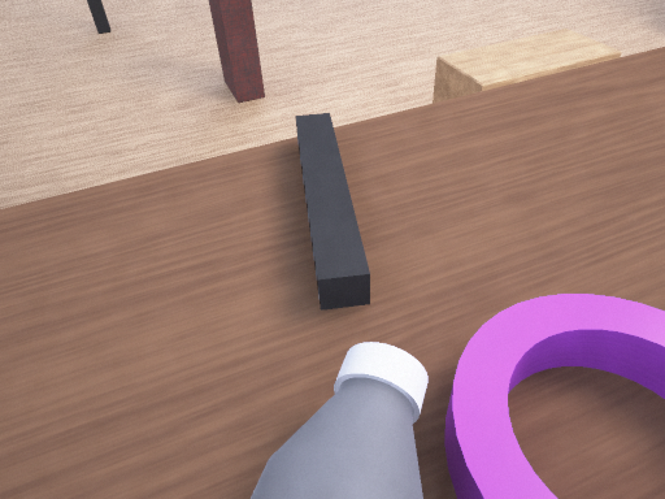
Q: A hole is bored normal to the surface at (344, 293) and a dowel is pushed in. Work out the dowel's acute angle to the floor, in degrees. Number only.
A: 0
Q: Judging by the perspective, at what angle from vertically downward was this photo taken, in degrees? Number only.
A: 48
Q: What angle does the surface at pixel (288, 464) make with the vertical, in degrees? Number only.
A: 56
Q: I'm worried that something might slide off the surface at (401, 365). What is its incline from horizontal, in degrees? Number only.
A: 26
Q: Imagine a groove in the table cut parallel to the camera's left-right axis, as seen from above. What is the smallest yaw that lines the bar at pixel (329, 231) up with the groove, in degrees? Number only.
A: 83
